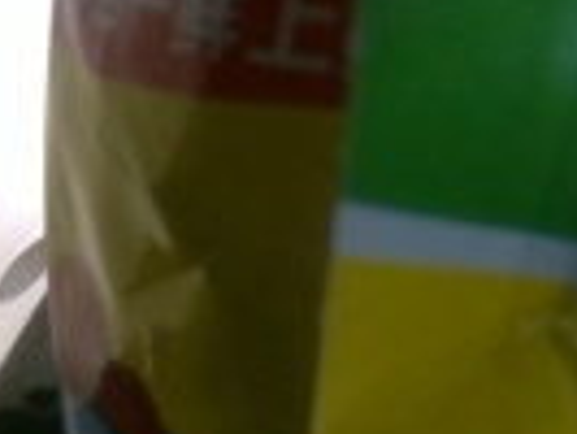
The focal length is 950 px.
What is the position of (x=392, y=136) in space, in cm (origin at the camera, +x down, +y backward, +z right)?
(-0.4, -5.2, 0.6)

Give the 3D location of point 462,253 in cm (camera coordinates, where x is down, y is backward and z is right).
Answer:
(0.2, -5.5, 1.0)

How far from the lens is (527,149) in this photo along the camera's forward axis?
0.054 metres

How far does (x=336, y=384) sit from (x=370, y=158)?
13 mm

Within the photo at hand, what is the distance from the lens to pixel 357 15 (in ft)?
0.164

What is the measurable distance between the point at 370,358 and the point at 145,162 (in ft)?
0.059

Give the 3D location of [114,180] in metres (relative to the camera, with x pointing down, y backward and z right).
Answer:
(-0.002, -0.060, -0.011)

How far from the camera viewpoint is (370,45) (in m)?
0.050

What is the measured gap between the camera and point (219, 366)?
0.188 ft

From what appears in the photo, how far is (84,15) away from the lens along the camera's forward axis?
0.060 meters

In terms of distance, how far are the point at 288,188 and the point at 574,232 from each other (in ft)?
0.059

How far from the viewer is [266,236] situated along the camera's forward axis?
54mm

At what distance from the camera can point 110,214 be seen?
61mm

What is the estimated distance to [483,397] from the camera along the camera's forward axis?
58 mm

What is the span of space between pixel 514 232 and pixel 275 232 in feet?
0.046

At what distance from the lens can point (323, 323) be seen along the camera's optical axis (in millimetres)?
54
